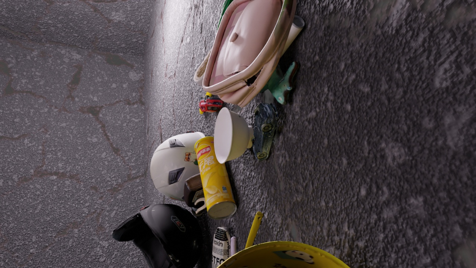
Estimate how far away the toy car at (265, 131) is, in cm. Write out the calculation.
Edge pixels: (265, 103), (263, 160)
Real size across the view: about 10.6 cm
Apparent size = sqrt((265 - 263)^2 + (160 - 103)^2) = 57 px
Focal length: about 340 px
Depth = focal length * real size / apparent size = 340 * 10.6 / 57 = 63.2 cm
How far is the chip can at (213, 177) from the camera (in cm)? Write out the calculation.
Edge pixels: (202, 137), (224, 217)
Real size across the view: about 20.7 cm
Apparent size = sqrt((224 - 202)^2 + (217 - 137)^2) = 83 px
Depth = focal length * real size / apparent size = 340 * 20.7 / 83 = 84.8 cm
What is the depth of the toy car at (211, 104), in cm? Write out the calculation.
Edge pixels: (198, 104), (224, 104)
Real size across the view: about 7.1 cm
Apparent size = 224 - 198 = 26 px
Depth = focal length * real size / apparent size = 340 * 7.1 / 26 = 92.8 cm
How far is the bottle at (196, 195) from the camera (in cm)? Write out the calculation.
Edge pixels: (190, 177), (197, 216)
Real size across the view: about 11.3 cm
Apparent size = sqrt((197 - 190)^2 + (216 - 177)^2) = 40 px
Depth = focal length * real size / apparent size = 340 * 11.3 / 40 = 96.1 cm
